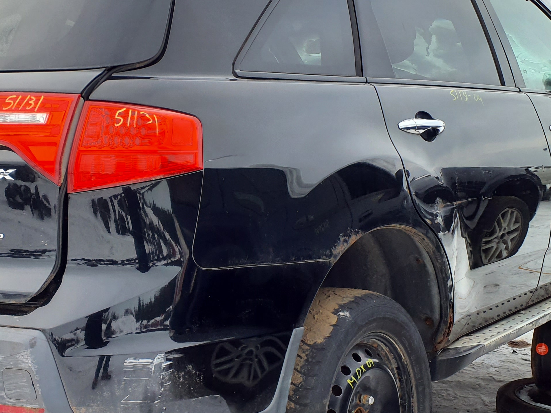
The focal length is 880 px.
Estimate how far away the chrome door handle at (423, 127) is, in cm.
242.3
